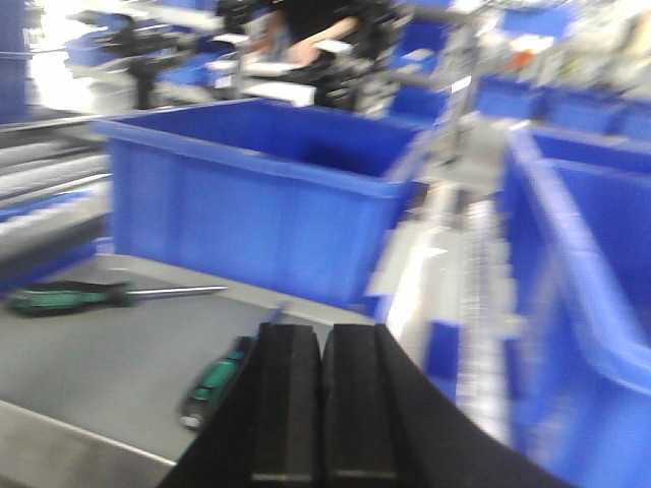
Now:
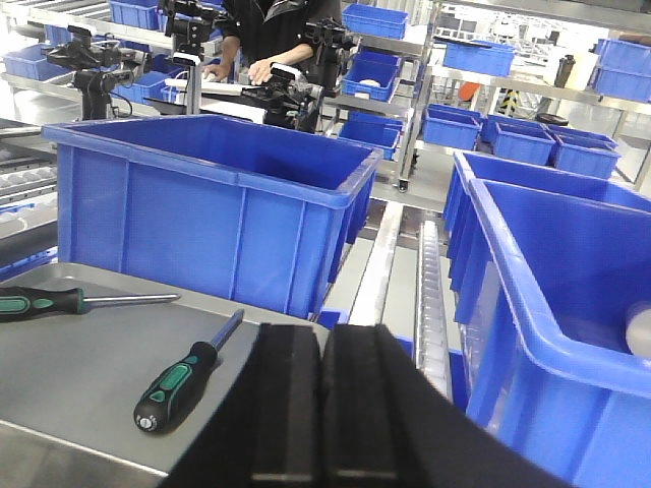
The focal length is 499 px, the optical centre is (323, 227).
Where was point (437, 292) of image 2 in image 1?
[490, 279]
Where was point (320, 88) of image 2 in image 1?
[364, 66]
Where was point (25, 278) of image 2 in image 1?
[77, 270]
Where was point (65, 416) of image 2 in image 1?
[114, 412]
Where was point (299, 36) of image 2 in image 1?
[342, 10]
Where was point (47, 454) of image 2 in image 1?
[94, 453]
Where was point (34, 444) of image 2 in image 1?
[82, 443]
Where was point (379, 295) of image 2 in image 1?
[428, 283]
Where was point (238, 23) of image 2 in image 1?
[281, 1]
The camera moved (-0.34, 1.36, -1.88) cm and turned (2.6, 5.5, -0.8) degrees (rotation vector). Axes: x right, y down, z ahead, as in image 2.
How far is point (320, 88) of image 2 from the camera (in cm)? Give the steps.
In image 1: (364, 66)
Lens distortion: small
Without the rotation = (364, 66) rotated by (-2.6, -5.5, 0.8) degrees = (318, 91)
Disparity in y = 91 − 88 = 3 px, too small to triangulate
Depth ≈ 158.2 cm
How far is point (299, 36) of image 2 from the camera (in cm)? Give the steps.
In image 1: (342, 10)
Lens distortion: small
Without the rotation = (342, 10) rotated by (-2.6, -5.5, 0.8) degrees = (297, 36)
Disparity in x = 297 − 299 = -2 px, too small to triangulate
Depth ≈ 195.7 cm
